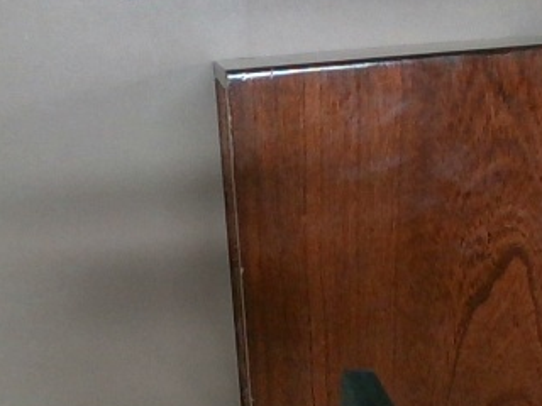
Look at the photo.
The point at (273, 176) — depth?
0.366m, roughly.
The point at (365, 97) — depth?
0.362m, roughly.
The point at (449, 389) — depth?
0.411m, roughly.
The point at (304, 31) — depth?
0.555m, roughly.
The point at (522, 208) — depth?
0.390m, roughly.
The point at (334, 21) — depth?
0.556m, roughly.
